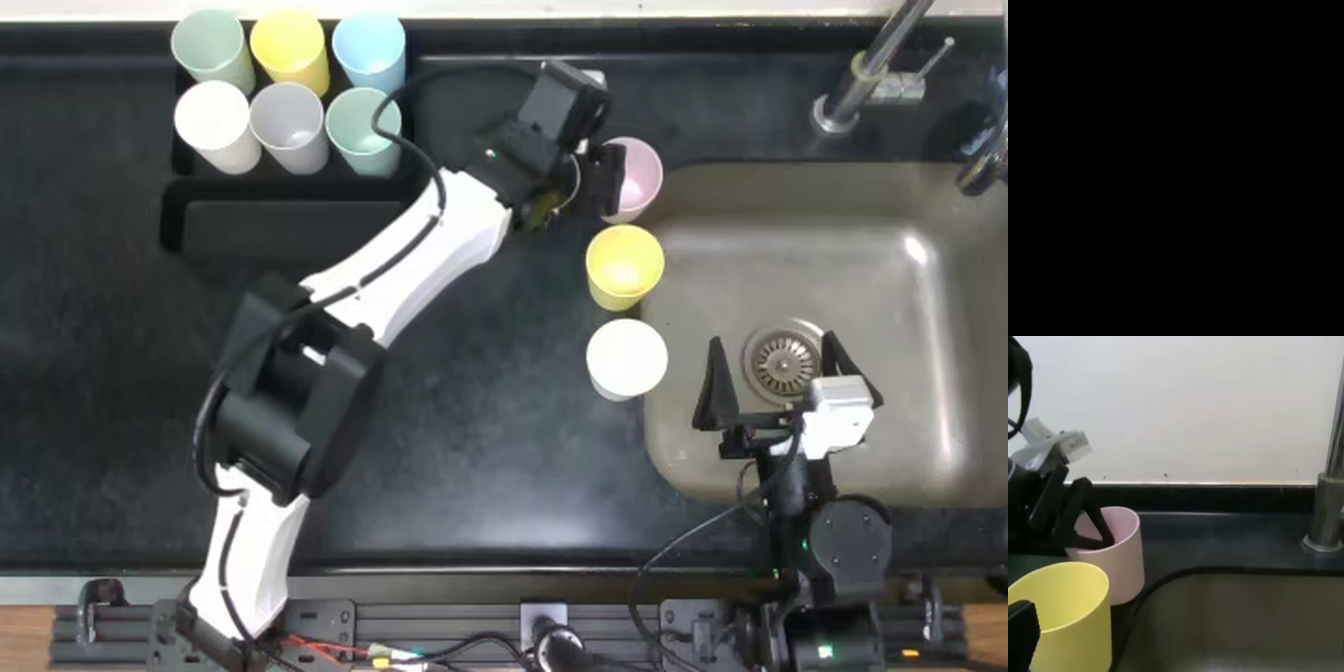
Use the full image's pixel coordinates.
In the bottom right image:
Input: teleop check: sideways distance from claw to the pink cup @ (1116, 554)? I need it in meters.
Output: left 0.073
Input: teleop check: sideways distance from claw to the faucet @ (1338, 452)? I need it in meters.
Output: right 0.163
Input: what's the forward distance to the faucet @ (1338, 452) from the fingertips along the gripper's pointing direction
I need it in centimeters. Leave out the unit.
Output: 28.2
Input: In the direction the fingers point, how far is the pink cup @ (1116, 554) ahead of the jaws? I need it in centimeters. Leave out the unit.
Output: 17.0
